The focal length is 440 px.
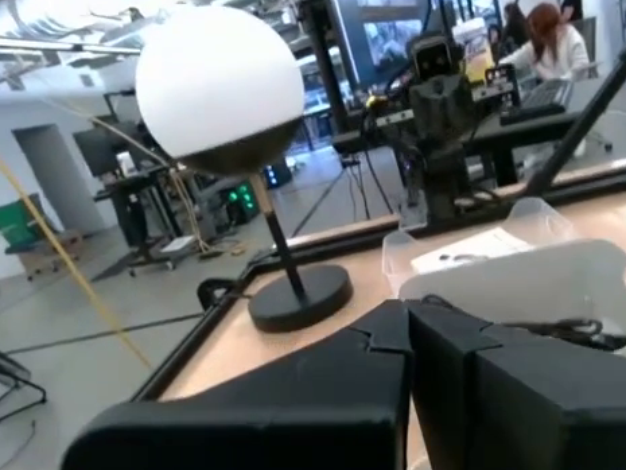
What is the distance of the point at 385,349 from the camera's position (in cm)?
6.9

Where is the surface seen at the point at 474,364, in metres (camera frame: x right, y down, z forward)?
(0.026, 0.021, 0.067)

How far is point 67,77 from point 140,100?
5525 mm

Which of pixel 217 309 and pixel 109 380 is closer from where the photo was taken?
pixel 217 309

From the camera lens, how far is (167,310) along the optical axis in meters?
3.289

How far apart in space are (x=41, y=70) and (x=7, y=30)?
0.743m

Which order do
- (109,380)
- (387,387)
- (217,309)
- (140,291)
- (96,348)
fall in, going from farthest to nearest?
1. (140,291)
2. (96,348)
3. (109,380)
4. (217,309)
5. (387,387)

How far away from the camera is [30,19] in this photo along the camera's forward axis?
429.6 centimetres

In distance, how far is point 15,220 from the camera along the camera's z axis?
17.658ft

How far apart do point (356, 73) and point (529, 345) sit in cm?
124.1

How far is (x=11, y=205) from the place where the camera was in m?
5.363

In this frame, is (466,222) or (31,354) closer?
(466,222)

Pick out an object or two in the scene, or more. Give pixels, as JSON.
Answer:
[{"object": "person", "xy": [547, 54]}]

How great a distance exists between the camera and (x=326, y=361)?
0.207 feet

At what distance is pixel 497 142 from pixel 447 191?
507 millimetres

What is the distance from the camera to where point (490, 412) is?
0.062 meters

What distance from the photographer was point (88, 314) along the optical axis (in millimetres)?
3812

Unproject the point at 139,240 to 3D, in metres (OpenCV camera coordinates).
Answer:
(-1.717, 0.056, 4.547)
